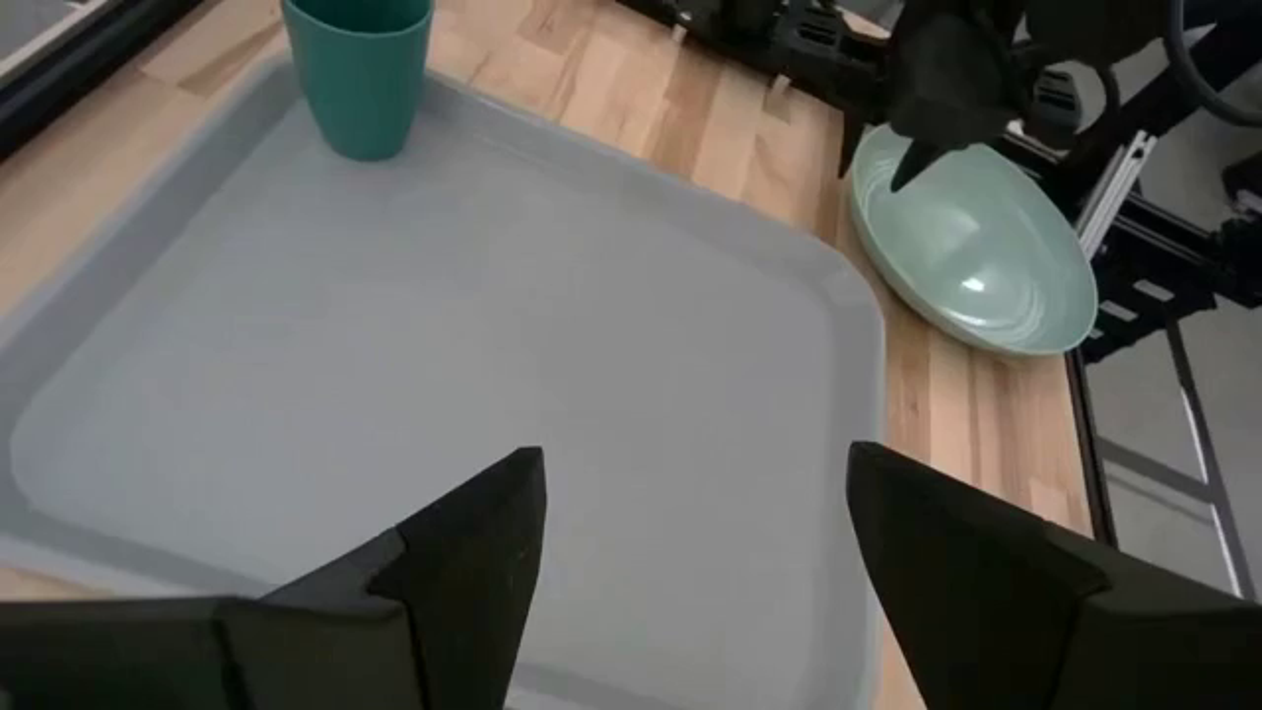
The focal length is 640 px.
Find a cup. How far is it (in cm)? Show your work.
Position in the image: (357, 38)
Endpoints: (300, 80), (422, 80)
Size in pixels = 422 - 300 = 122 px
Physical size ≈ 6.7 cm
Distance from the camera = focal length * physical size / size in pixels = 640 * 6.7 / 122 = 35.1 cm
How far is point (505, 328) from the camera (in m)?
0.386
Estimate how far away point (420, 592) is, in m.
0.061
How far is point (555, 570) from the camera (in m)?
0.330
